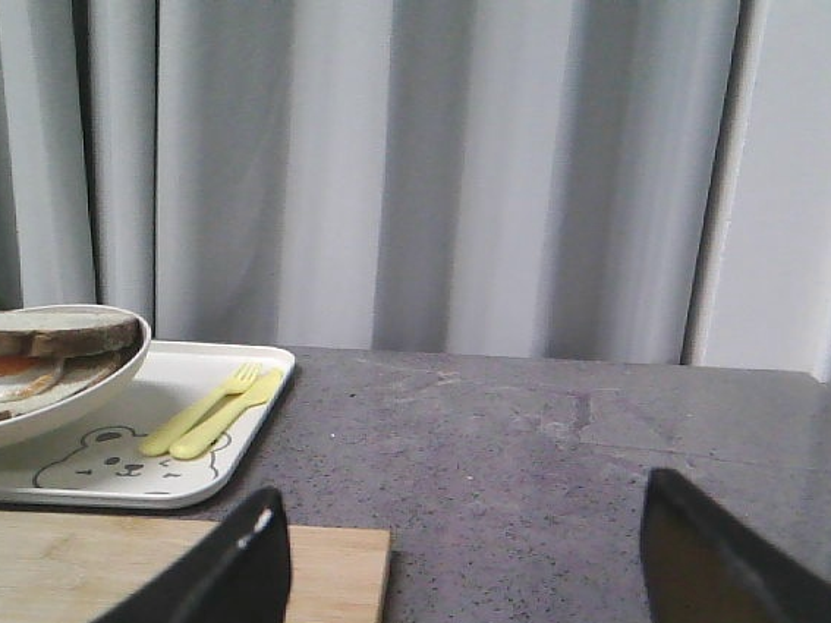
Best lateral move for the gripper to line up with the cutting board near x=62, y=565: left.
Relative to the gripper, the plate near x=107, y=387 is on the left.
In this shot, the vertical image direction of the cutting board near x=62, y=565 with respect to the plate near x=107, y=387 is down.
